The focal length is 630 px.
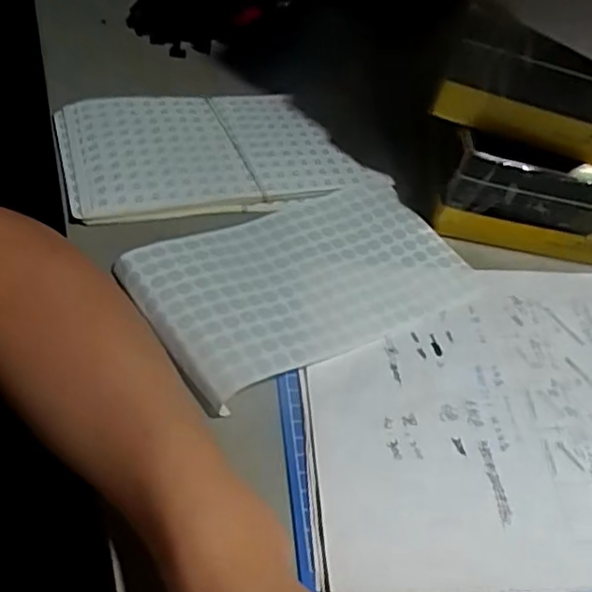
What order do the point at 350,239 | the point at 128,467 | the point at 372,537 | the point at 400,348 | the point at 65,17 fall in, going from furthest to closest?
the point at 65,17 → the point at 350,239 → the point at 400,348 → the point at 372,537 → the point at 128,467

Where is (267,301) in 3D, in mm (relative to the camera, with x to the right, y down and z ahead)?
(-17, 3, 380)

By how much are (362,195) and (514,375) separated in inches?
6.60

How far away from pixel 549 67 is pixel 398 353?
190 millimetres

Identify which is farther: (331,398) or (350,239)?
(350,239)

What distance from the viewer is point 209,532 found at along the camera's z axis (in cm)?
24.2

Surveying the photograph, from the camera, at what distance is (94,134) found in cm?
46.3

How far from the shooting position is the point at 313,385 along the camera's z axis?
0.357 m

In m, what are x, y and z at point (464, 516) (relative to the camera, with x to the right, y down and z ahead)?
(0.086, 0.113, 0.323)

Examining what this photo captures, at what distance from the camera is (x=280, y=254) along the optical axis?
0.411m

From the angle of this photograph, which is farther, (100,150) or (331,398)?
(100,150)

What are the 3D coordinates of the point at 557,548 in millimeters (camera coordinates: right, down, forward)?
(132, 128, 318)

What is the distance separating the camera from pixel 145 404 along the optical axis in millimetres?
275

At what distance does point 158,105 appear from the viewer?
0.488 meters

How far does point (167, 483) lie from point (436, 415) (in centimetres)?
16.8

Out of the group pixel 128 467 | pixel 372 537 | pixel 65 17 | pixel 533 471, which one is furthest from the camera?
pixel 65 17

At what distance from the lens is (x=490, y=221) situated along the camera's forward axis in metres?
0.443

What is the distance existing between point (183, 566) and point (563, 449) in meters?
0.228

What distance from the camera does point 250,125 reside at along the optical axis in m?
0.494

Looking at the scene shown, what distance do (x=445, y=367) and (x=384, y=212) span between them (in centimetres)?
12.9

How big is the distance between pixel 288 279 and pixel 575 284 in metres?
0.200

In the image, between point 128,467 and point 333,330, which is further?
point 333,330

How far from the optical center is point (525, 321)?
41.0 cm
